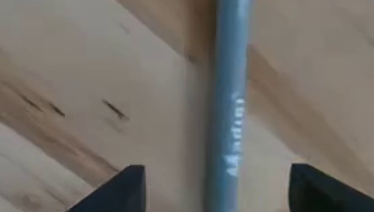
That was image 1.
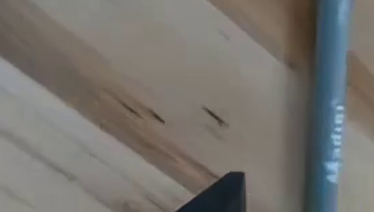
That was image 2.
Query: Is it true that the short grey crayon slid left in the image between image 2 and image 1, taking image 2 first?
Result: yes
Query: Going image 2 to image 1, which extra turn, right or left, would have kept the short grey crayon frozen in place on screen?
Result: left
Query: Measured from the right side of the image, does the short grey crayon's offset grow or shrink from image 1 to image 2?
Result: shrink
